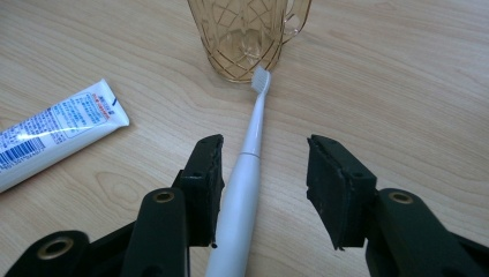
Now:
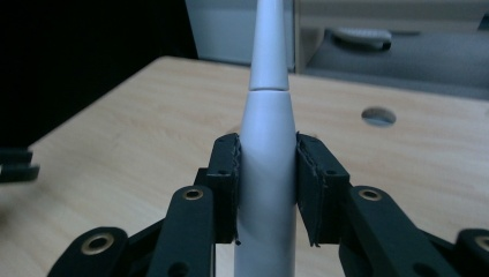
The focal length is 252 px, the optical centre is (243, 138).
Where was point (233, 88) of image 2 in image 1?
out of view
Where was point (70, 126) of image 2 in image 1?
out of view
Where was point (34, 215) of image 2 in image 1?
out of view
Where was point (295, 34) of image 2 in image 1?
out of view
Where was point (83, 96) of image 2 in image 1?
out of view
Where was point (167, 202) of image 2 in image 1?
[121, 47]
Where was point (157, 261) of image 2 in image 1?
on the gripper
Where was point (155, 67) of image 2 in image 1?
out of view
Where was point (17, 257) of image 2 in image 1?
out of view
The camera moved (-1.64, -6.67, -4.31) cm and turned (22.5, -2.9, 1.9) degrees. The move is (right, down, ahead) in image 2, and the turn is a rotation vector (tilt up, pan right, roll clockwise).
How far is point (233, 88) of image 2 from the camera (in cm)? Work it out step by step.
In image 1: out of view, so can't triangulate
Depth: about 50.9 cm
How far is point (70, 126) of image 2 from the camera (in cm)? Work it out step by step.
In image 1: out of view, so can't triangulate
Depth: about 49.9 cm
